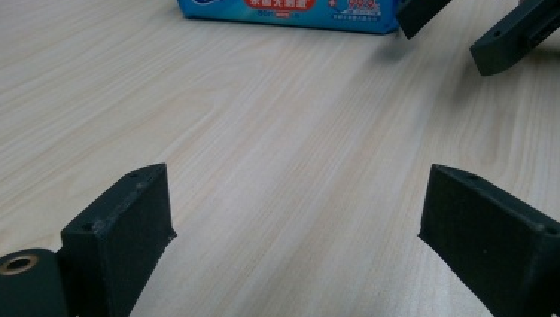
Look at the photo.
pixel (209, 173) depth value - 0.169 m
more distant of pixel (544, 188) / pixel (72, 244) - pixel (544, 188)
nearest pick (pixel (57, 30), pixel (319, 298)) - pixel (319, 298)
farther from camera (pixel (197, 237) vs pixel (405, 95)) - pixel (405, 95)
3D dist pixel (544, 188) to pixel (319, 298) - 0.130 m
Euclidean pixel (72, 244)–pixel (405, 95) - 0.209 m
